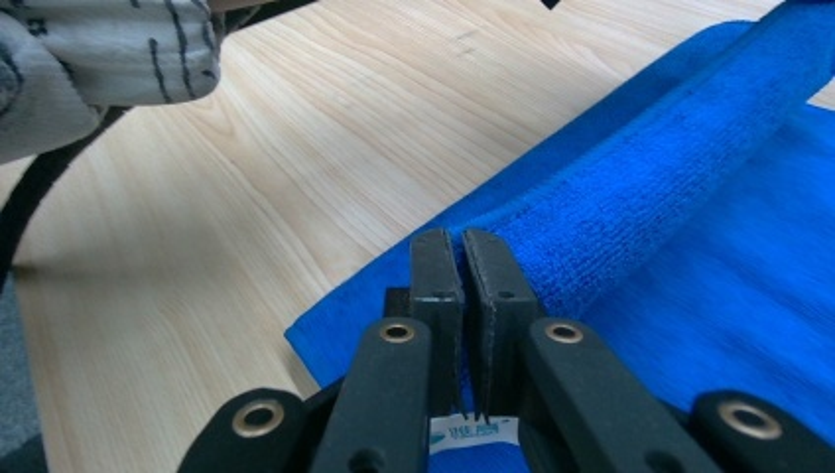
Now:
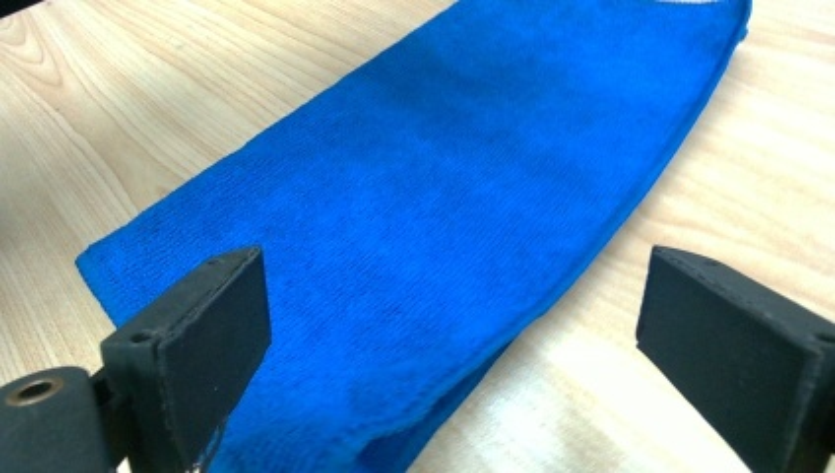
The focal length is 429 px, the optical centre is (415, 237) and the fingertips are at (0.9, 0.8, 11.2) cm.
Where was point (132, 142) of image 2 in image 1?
[316, 209]
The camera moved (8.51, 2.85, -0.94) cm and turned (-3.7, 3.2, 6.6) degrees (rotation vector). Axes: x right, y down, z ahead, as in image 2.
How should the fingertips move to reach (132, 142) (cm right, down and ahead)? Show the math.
Match in image 1: (316, 209)
Lens distortion: small
Without the rotation = (316, 209) rotated by (3.7, -3.2, -6.6) degrees = (286, 194)
Disparity in x = 286 - 132 = 154 px
Pixels from centre = 286 - 415 = -129 px
Depth = (focal length * move right - pixels from centre * move ahead) / disparity = (429 * 8.51 - (-129) * (-0.94)) / 154 = (3650.79 - 121.26) / 154 = 3529.53 / 154 = 22.9 cm
Right of the camera ~ -15.3 cm
Down from the camera ~ -5.1 cm
Offset = (right, down, depth) - fingertips = (-15.3, -5.1, 22.9) - (0.9, 0.8, 11.2) = (-16.2, -5.9, 11.7) cm
If I closed now, would that point be between the fingertips? no
